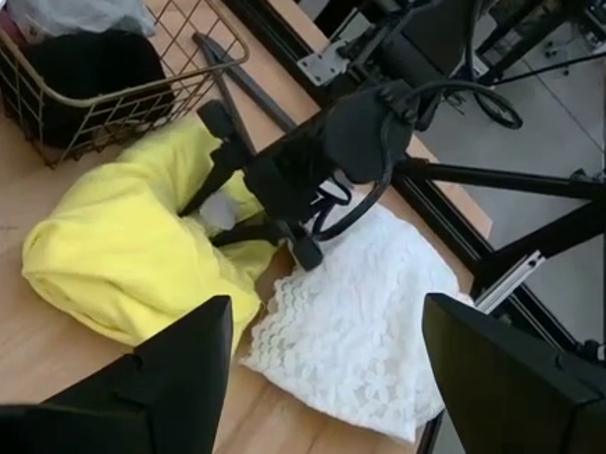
- What's the camera depth reading for point 317,350 (mm)?
- 420 mm.
- Between point 585,292 and point 200,127, which is nearer the lens?
- Point 200,127.
- Which object, point 173,233 or point 457,339, has more distance to the camera?
- Point 173,233.
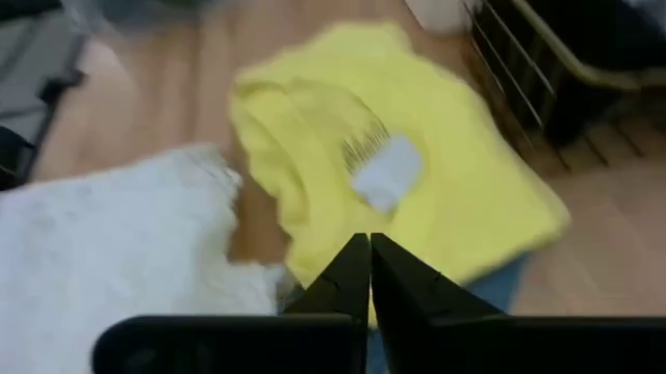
- What's the camera depth reading for point 62,191 (mm)?
- 277 mm.
- Which object, point 622,41 or point 656,156, has more distance to the camera?
- Point 656,156.
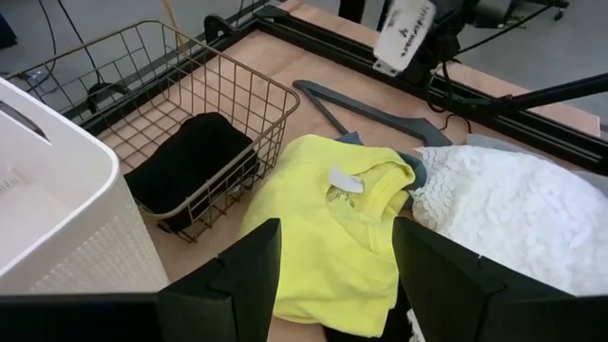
- What's the camera depth reading for point 209,269 (mm)?
- 68 mm.
- Which object, point 233,256 or point 269,24, has more distance to the camera?
- Point 269,24.
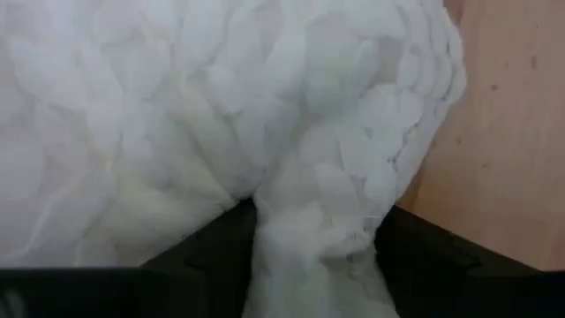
- What's the camera depth reading for point 379,117 (mm)?
- 79 mm.
